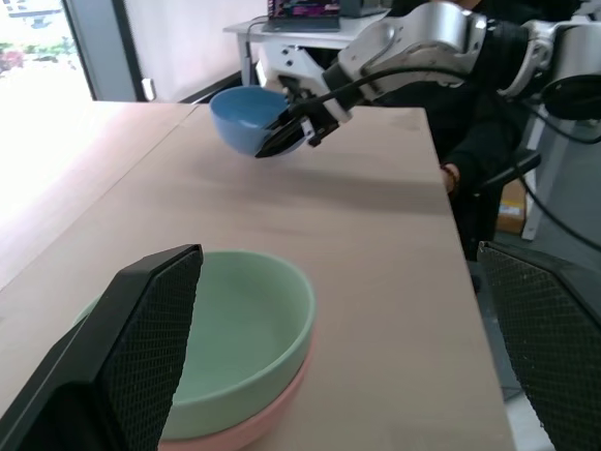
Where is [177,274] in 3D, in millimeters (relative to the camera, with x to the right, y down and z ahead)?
(-26, 10, 85)

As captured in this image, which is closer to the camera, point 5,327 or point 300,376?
point 300,376

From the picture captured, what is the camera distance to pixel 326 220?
42.7 centimetres

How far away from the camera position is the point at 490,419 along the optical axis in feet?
0.814

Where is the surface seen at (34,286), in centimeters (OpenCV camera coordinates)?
(-23.6, 5.4, 36.1)

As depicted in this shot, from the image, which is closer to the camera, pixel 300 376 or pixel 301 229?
pixel 300 376

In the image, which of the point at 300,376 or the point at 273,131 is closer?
the point at 300,376

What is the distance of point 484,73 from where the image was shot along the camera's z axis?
1.221ft

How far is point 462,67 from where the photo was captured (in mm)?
368

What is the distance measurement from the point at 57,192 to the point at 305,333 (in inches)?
17.04

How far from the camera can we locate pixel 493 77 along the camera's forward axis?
37.4 centimetres

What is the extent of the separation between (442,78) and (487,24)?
0.198 feet

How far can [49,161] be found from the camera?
0.590 metres

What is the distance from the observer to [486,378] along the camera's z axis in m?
0.272

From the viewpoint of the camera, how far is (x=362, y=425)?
0.806ft

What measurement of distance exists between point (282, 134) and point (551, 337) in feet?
1.386

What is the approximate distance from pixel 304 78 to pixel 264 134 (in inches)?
4.01

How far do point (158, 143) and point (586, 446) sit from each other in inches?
24.92

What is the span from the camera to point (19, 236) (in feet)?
1.427

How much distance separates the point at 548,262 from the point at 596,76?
14.23 inches

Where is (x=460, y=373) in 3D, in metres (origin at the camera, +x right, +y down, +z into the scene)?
(0.108, 0.101, 0.274)

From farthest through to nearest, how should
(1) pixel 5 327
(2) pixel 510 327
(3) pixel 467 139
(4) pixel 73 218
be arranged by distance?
(3) pixel 467 139, (4) pixel 73 218, (1) pixel 5 327, (2) pixel 510 327

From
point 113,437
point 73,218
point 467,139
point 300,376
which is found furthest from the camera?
point 467,139
